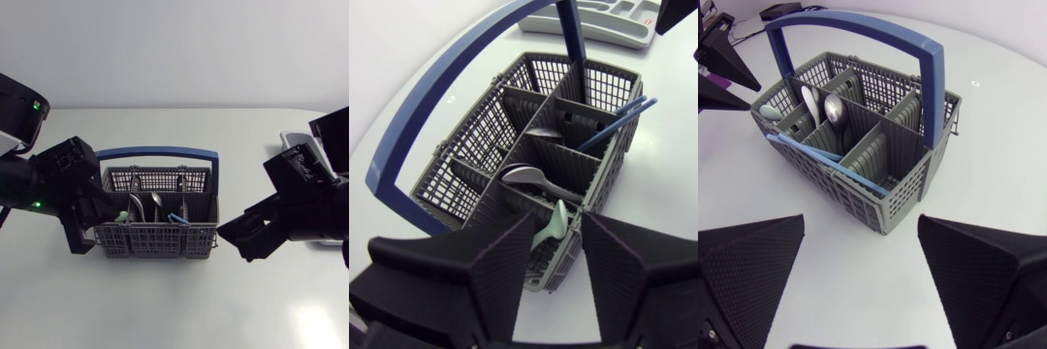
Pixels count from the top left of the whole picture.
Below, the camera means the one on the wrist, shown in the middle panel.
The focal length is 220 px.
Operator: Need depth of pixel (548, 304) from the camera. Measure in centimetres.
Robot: 22.3 centimetres
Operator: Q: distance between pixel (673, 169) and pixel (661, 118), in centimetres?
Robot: 9.1 centimetres
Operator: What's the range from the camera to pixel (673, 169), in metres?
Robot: 0.244 metres
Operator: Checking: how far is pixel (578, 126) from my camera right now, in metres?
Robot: 0.216 metres
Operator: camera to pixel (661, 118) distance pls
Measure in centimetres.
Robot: 28.1 centimetres
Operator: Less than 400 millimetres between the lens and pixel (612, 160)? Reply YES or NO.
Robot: YES
